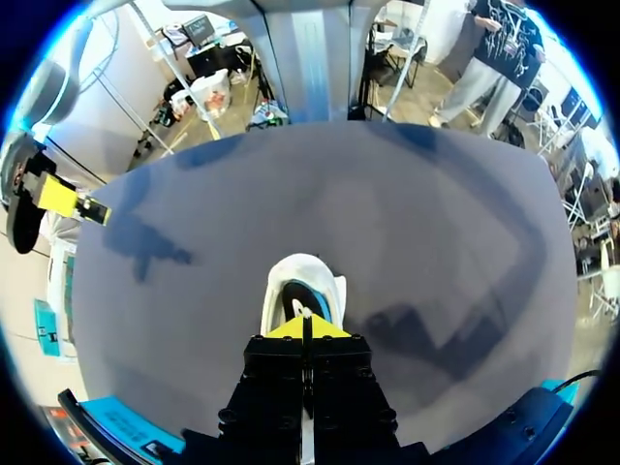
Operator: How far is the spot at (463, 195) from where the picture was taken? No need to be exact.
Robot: 28 centimeters
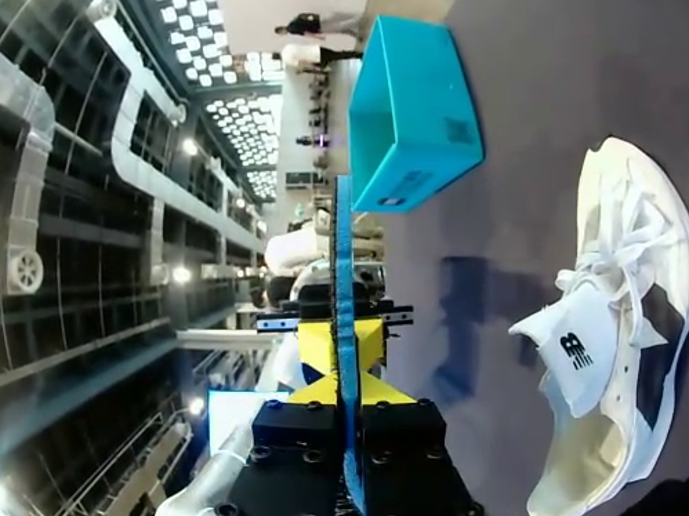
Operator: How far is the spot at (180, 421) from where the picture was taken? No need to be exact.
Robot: 498 centimeters
